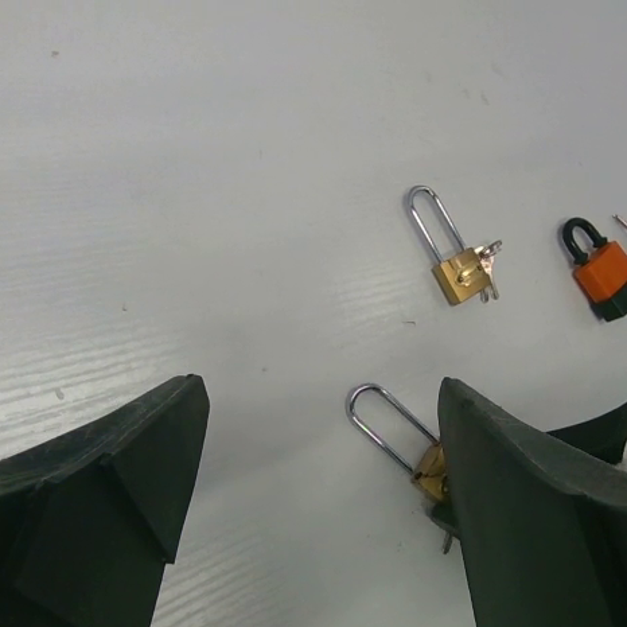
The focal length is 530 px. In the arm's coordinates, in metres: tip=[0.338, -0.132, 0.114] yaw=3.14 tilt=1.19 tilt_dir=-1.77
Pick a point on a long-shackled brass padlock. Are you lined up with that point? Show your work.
Long-shackled brass padlock: pixel (463, 276)
Where the gripper would land if lowered straight down: (227, 415)
Error right in the picture ≈ 0.130 m
Error up in the picture ≈ 0.085 m
Picture right, in the arm's axes = (cos(yaw), sin(yaw)) = (cos(3.14), sin(3.14)) = (-1.000, 0.002)
Picture up, in the arm's axes = (-sin(yaw), cos(yaw)) = (-0.002, -1.000)
Move = error right × picture right + error up × picture up = 0.130 × (-1.000, 0.002) + 0.085 × (-0.002, -1.000) = (-0.130, -0.085) m
Goal = tip + move = (0.338, -0.132) + (-0.130, -0.085) = (0.208, -0.217) m
Length of the move = √((-0.130)² + (-0.085)²) = 0.155 m
Lined up (within 0.02 m)? 0.155 ≥ 0.02, so no
